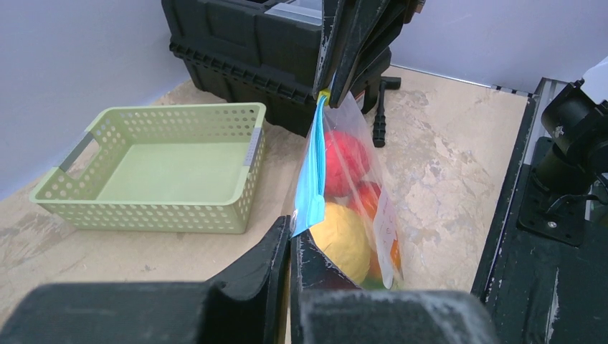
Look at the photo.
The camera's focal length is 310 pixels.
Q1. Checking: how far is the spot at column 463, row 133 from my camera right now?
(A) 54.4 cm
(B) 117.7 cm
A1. A

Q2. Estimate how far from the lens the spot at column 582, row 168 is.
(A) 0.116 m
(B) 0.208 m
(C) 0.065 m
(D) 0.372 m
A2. D

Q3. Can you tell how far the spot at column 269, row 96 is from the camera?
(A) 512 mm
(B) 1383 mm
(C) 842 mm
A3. A

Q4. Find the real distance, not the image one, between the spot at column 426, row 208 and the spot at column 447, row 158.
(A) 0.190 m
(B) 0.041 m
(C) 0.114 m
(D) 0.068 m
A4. C

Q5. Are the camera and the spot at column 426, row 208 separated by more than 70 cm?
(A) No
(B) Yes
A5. A

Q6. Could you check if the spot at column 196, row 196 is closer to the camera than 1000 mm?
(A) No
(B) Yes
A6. B

